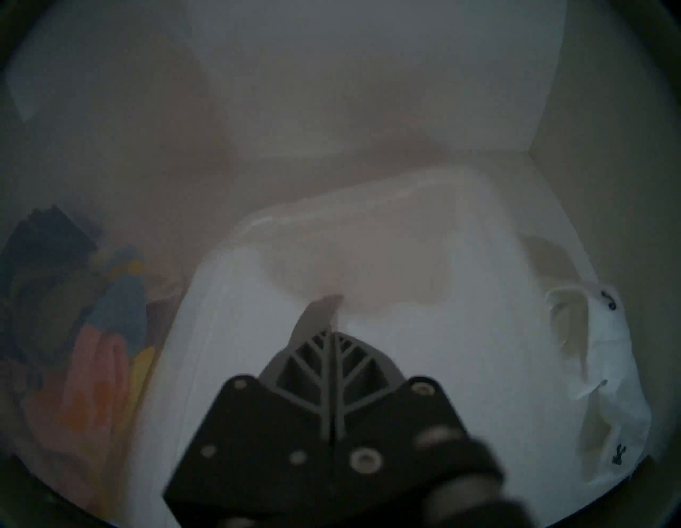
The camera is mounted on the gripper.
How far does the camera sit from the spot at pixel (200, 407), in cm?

The distance from the camera to the spot at pixel (200, 407) is 21.0 centimetres.

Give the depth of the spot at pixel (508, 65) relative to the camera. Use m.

From the lens, the spot at pixel (508, 65) is about 0.271 metres away.

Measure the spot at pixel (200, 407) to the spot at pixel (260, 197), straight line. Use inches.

As the crow flies, the spot at pixel (200, 407) to the spot at pixel (260, 197) is 10.9 inches.

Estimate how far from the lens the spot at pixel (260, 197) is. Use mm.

The spot at pixel (260, 197) appears at a camera distance of 375 millimetres.

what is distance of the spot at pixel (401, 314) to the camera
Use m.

The spot at pixel (401, 314) sits 0.240 metres from the camera.

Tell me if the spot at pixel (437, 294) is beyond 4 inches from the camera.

Yep.

